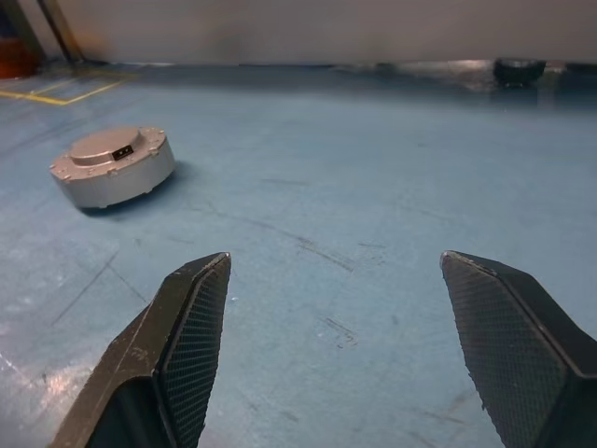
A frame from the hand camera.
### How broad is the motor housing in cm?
~8.9 centimetres

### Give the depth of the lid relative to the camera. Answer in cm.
~28.6 centimetres

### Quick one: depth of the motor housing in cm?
~27.5 centimetres

